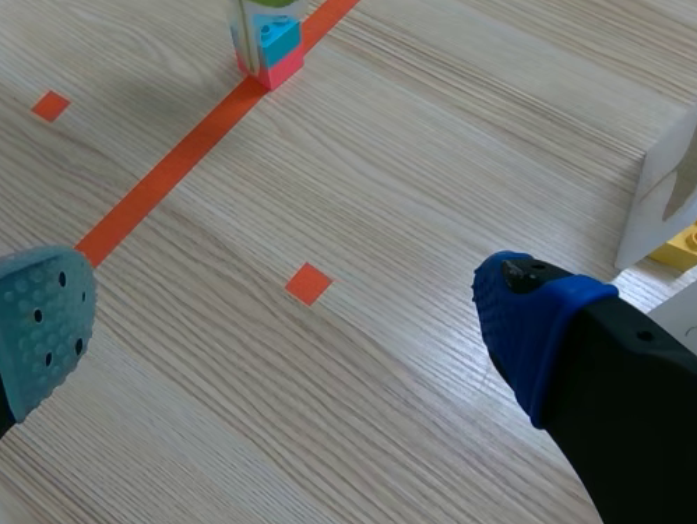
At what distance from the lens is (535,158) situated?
1.146 ft

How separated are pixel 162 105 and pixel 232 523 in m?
0.260

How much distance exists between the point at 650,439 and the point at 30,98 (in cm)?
40.7

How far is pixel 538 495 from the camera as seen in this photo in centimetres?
27.0

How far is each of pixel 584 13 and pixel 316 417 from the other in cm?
34.5

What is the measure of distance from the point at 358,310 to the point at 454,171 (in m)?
0.111

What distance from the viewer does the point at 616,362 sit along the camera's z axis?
8.2 cm

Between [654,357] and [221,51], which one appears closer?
[654,357]

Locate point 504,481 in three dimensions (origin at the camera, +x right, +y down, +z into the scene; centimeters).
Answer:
(7.7, 10.9, 27.2)

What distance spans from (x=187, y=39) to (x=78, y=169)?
12.3cm

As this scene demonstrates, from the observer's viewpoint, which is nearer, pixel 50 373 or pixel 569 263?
pixel 50 373

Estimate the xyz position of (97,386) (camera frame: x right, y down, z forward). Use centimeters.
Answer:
(-13.3, 6.6, 28.5)

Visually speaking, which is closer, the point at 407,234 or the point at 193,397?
the point at 193,397

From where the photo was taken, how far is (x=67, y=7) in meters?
0.395

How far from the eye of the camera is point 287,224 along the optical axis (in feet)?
1.072

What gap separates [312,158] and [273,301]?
3.83 inches

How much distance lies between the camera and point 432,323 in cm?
30.4

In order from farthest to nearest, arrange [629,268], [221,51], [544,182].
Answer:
1. [221,51]
2. [544,182]
3. [629,268]

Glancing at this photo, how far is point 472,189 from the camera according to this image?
1.113 ft

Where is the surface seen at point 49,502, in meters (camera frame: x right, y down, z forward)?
(-0.147, 0.118, 0.262)

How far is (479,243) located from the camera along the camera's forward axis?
324 millimetres

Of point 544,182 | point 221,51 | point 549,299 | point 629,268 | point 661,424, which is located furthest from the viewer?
point 221,51

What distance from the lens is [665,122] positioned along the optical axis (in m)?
0.362
